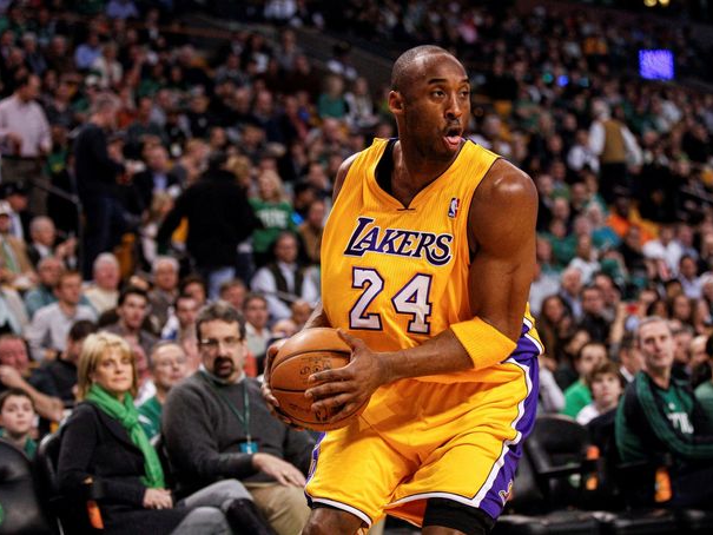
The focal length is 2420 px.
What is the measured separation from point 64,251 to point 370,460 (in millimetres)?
14458

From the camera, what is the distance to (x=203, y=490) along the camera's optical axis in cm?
1185

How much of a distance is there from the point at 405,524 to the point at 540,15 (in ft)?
128

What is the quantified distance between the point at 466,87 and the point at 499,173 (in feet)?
0.99

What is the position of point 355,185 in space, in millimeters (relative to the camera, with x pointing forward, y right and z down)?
(8406, -4, -285)

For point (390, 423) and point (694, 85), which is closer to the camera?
point (390, 423)

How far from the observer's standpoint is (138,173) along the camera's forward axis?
24.0m

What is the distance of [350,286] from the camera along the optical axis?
799 centimetres

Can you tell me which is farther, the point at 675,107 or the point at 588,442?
the point at 675,107

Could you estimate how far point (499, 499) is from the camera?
7690mm

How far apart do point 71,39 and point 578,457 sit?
1764cm

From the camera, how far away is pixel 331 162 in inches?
1125

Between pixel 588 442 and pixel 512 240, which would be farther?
pixel 588 442

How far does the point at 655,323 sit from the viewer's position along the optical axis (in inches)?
581

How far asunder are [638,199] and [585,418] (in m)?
20.1

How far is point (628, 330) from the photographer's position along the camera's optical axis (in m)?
22.5

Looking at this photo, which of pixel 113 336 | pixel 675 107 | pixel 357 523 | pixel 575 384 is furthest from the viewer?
pixel 675 107

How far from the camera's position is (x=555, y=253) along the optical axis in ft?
90.7

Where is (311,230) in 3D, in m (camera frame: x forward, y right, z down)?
(23.52, -0.44, -0.36)

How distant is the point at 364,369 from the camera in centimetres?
715

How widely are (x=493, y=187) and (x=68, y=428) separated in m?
4.33

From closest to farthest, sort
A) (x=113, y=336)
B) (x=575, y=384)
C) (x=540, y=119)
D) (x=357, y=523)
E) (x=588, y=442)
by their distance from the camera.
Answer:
(x=357, y=523), (x=113, y=336), (x=588, y=442), (x=575, y=384), (x=540, y=119)

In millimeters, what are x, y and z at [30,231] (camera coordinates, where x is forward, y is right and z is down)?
(22872, -3084, -340)
